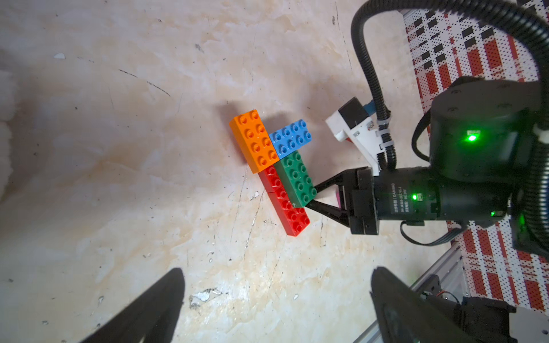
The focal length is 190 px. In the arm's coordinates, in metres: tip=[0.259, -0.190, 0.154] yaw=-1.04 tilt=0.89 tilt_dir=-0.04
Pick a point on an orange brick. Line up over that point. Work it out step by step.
Orange brick: at (246, 124)
Where the gripper would land: (205, 247)
Error right in the picture ≈ 0.023 m
Error up in the picture ≈ 0.124 m
Picture right, in the arm's axes = (cos(yaw), sin(yaw)) = (cos(-1.04), sin(-1.04)) = (0.506, -0.862)
Picture up, in the arm's axes = (-sin(yaw), cos(yaw)) = (0.862, 0.506)
Move = error right × picture right + error up × picture up = 0.023 × (0.506, -0.862) + 0.124 × (0.862, 0.506) = (0.119, 0.043) m
New position = tip + move = (0.259, -0.190) + (0.119, 0.043) = (0.378, -0.147) m
Length of the move = √(0.119² + 0.043²) = 0.127 m
Lined up before the move (within 0.02 m)? 0.127 ≥ 0.02, so no
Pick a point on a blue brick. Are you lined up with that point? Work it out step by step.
Blue brick: at (290, 137)
Where the gripper would land: (205, 247)
Error right in the picture ≈ 0.085 m
Error up in the picture ≈ 0.123 m
Picture right, in the arm's axes = (cos(yaw), sin(yaw)) = (cos(-1.04), sin(-1.04)) = (0.506, -0.862)
Picture up, in the arm's axes = (-sin(yaw), cos(yaw)) = (0.862, 0.506)
Move = error right × picture right + error up × picture up = 0.085 × (0.506, -0.862) + 0.123 × (0.862, 0.506) = (0.149, -0.011) m
New position = tip + move = (0.259, -0.190) + (0.149, -0.011) = (0.408, -0.201) m
Length of the move = √(0.149² + (-0.011)²) = 0.149 m
Lined up (within 0.02 m)? 0.149 ≥ 0.02, so no
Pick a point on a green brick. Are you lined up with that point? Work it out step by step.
Green brick: at (290, 168)
Where the gripper would land: (205, 247)
Error right in the picture ≈ 0.085 m
Error up in the picture ≈ 0.085 m
Picture right, in the arm's axes = (cos(yaw), sin(yaw)) = (cos(-1.04), sin(-1.04)) = (0.506, -0.862)
Picture up, in the arm's axes = (-sin(yaw), cos(yaw)) = (0.862, 0.506)
Move = error right × picture right + error up × picture up = 0.085 × (0.506, -0.862) + 0.085 × (0.862, 0.506) = (0.116, -0.030) m
New position = tip + move = (0.259, -0.190) + (0.116, -0.030) = (0.375, -0.220) m
Length of the move = √(0.116² + (-0.030)²) = 0.120 m
Lined up (within 0.02 m)? 0.120 ≥ 0.02, so no
